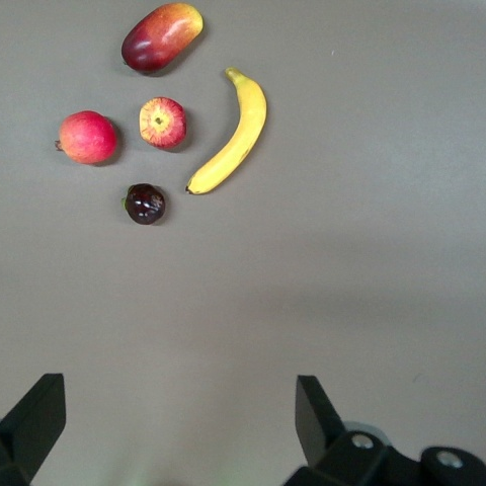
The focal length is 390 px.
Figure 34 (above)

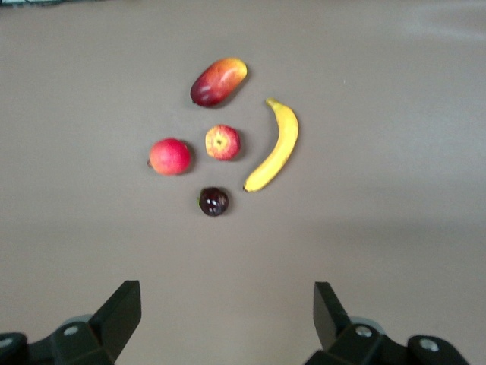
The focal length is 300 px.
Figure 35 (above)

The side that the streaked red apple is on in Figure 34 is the left.
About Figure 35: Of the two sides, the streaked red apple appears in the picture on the left.
